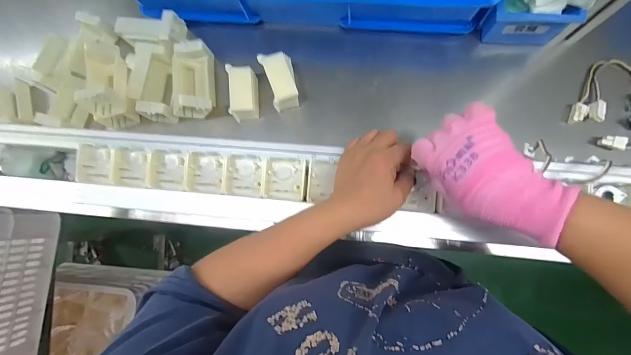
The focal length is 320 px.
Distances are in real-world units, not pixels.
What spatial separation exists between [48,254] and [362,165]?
810 mm

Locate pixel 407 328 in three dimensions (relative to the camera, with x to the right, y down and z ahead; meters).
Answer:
(0.068, 0.111, 0.235)

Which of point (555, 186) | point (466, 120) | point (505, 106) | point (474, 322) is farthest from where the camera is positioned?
point (505, 106)

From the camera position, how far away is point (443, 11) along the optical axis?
0.511 meters

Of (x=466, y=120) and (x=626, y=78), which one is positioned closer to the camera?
(x=466, y=120)

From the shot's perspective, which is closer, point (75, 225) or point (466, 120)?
point (466, 120)

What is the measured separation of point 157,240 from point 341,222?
1.164 m

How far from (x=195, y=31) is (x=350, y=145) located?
0.414 m

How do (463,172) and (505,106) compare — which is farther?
(505,106)

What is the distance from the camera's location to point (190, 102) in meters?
0.495

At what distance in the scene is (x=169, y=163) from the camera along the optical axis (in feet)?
1.378

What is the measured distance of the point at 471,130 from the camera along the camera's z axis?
0.953ft

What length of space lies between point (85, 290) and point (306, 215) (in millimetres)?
972

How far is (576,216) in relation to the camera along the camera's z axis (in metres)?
0.268

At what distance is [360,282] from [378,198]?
86 mm

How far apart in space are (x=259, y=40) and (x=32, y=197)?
802mm

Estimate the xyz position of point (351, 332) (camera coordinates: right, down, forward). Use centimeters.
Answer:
(2.5, 11.0, 22.5)

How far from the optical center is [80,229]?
1271 mm

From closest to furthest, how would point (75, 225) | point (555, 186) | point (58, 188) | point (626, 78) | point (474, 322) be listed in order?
point (474, 322) < point (555, 186) < point (626, 78) < point (58, 188) < point (75, 225)

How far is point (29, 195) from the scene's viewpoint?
2.799 ft

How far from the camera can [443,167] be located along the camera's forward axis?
0.941ft

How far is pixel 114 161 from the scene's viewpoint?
0.418 m

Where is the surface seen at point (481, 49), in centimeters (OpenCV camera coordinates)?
(29.4, -22.6, 56.2)
